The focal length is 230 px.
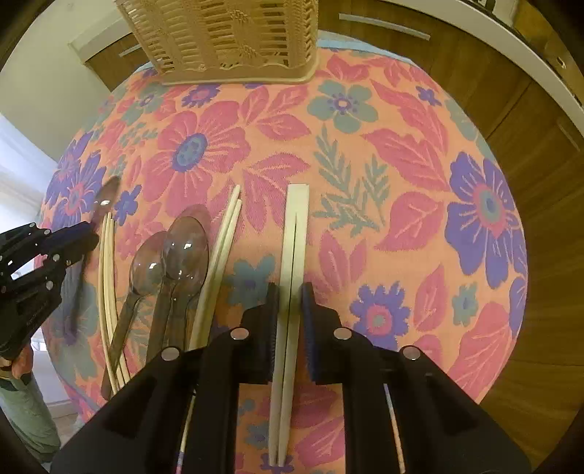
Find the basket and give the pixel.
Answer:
(226, 39)

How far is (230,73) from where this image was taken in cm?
17.2

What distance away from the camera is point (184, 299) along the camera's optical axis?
0.420 feet

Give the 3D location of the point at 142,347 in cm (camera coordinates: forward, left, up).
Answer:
(12.6, 11.1, -8.3)

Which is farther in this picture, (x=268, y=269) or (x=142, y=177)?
(x=142, y=177)

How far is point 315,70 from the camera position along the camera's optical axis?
17.8cm

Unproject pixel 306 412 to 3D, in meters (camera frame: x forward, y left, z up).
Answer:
(0.111, -0.010, -0.112)

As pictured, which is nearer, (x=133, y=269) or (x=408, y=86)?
(x=133, y=269)

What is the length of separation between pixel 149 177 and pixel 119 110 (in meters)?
0.164

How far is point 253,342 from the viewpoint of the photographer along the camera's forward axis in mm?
73

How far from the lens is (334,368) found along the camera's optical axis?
0.210 feet

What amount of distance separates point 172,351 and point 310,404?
98 mm

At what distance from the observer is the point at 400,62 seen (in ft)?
0.590

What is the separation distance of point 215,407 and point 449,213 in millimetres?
175

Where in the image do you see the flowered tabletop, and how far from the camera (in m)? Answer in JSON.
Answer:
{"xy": [401, 174], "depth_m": 0.144}

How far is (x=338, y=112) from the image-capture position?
0.531 feet

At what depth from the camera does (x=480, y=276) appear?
0.121 m

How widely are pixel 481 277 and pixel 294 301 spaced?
14.0cm

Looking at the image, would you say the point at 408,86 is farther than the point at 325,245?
Yes
